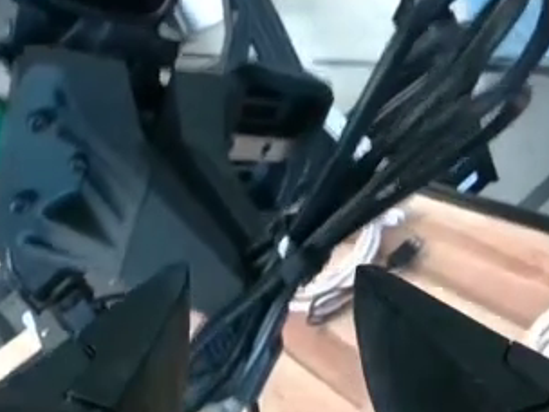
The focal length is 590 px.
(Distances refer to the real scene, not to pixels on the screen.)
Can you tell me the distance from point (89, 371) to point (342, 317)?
505 millimetres

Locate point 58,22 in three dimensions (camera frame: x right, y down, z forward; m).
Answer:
(-0.067, -0.057, 0.175)

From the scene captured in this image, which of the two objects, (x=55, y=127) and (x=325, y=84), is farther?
(x=325, y=84)

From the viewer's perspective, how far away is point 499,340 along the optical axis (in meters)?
0.078

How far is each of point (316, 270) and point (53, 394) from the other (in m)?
0.071

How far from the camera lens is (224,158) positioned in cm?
16.9

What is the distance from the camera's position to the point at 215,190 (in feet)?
0.504

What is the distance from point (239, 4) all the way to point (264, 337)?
599mm

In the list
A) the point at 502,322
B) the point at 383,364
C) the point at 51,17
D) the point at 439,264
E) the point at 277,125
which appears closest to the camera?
the point at 383,364

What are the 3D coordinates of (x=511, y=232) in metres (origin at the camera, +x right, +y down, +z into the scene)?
(0.213, 0.023, 0.546)

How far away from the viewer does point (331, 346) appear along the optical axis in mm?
531

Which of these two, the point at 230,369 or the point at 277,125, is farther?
the point at 277,125

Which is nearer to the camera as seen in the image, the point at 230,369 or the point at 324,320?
the point at 230,369

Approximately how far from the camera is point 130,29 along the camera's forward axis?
0.183 meters

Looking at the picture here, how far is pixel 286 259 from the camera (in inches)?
4.87

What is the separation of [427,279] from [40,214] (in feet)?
1.448

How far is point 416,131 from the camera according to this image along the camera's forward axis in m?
0.115

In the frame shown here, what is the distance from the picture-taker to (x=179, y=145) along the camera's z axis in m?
0.166

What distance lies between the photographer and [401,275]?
0.566m

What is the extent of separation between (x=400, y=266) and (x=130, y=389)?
53.2 cm

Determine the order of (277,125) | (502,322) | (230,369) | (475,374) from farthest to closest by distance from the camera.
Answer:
(502,322) → (277,125) → (230,369) → (475,374)

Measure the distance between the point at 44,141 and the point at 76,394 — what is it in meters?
0.106

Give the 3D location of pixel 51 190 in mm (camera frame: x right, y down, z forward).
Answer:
(-62, -4, 159)
